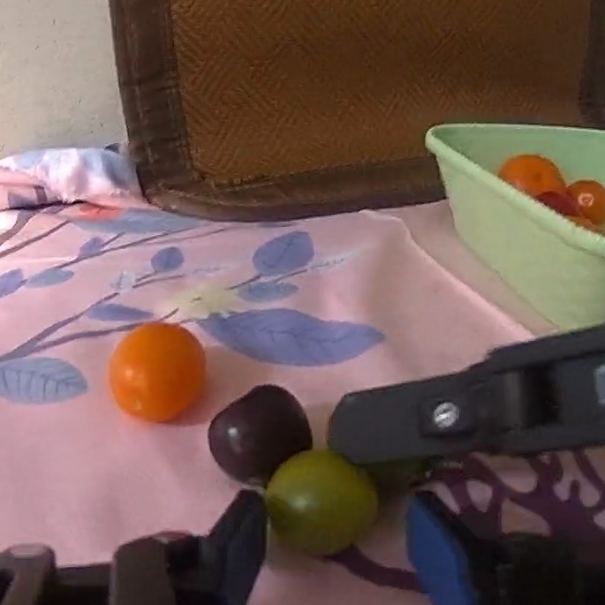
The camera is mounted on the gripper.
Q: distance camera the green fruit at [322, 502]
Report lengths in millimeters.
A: 155 millimeters
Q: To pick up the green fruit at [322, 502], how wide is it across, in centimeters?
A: 2.6 centimeters
